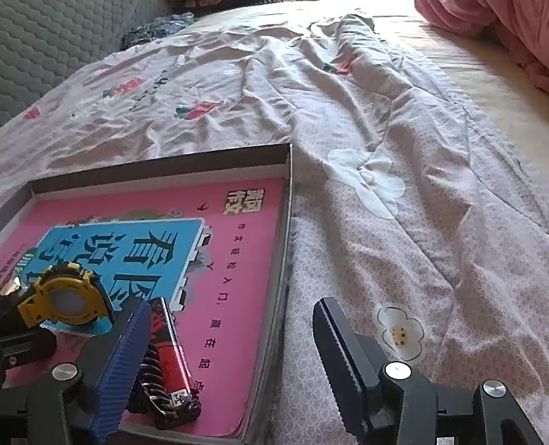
* **the black clip near (147, 387) to the surface at (213, 227) straight line (centimeters):** 13.7
* **the black clip near (147, 387) camera depth (centimeters):** 13.2
* **the surface at (59, 410) distance from viewpoint (centimeters):** 5.4
